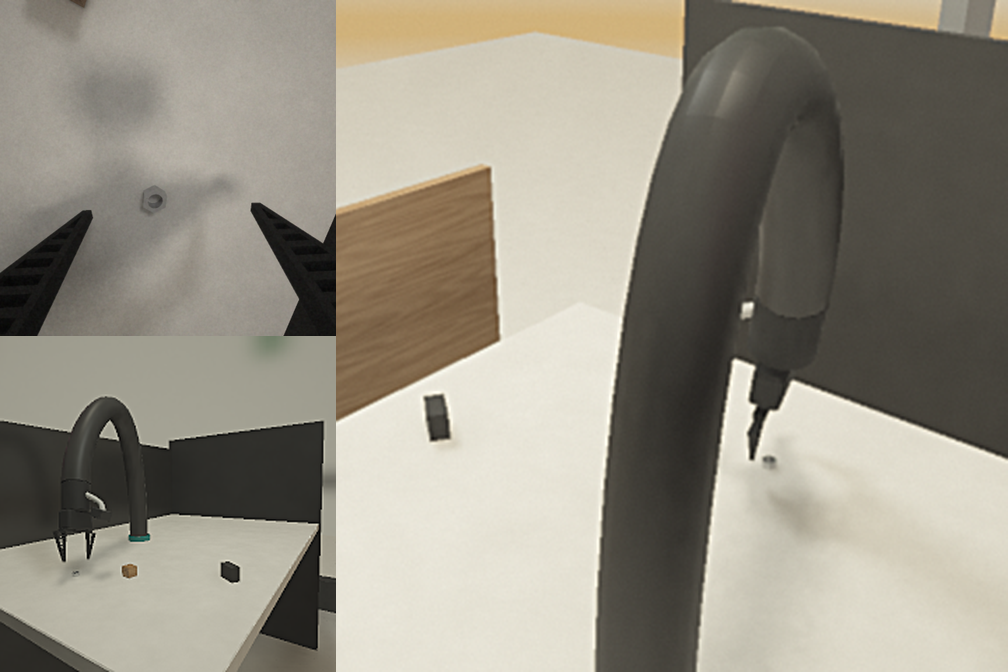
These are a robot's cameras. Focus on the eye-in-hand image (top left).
Input: At what distance from the camera does the nut at [157, 204] appear? Tell me briefly.
Output: 6.1 inches or so.
Input: closest to cam between the spot at [322, 205] and the spot at [236, 25]? Tell me briefly.
Output: The closer one is the spot at [236, 25].
Input: does the spot at [38, 74] sit further than 2.1 inches away from the lens
Yes or no?
Output: yes
Input: For this image, determine the depth of the spot at [232, 132]. Tell me briefly.
Output: I'd estimate 6.1 inches.
Input: Taking depth into account, what's the distance between the nut at [157, 204] and the spot at [138, 299]? Tell me briefly.
Output: About 3.5 inches, straight-line.
